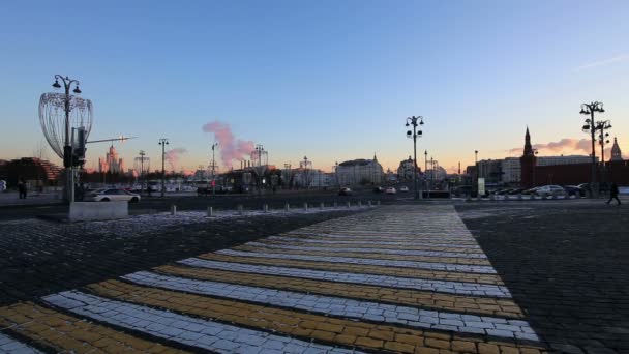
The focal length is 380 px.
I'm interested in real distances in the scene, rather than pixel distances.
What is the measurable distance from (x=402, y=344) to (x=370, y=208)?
2339 centimetres

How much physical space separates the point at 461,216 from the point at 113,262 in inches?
630

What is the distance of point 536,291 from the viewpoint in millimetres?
5555

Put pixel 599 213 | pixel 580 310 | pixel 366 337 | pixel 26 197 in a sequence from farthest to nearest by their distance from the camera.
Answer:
pixel 26 197, pixel 599 213, pixel 580 310, pixel 366 337

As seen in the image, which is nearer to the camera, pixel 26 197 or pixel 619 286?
pixel 619 286

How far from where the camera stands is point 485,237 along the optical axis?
449 inches

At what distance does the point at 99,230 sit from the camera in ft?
45.3

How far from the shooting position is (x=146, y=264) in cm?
788

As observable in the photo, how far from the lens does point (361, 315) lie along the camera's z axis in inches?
183

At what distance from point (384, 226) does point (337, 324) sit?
10.7 m

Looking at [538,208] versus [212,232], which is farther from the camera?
[538,208]

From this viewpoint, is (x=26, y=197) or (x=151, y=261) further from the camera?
(x=26, y=197)

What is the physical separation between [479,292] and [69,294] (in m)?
6.15

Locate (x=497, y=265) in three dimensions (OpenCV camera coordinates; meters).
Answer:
(3.59, 1.74, 7.43)

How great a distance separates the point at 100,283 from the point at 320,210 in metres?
18.7

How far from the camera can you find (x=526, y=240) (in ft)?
34.3

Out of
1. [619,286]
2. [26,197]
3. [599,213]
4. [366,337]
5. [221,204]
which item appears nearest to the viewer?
[366,337]

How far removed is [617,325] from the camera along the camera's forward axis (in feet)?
13.6

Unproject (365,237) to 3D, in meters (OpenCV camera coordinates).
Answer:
(1.56, 1.84, 11.52)

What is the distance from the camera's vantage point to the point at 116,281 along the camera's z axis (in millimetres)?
6559

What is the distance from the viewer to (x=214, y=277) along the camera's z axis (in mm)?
6703

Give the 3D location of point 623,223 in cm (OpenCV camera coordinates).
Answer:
(1198, 179, 1467)

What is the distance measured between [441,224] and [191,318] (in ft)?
41.6
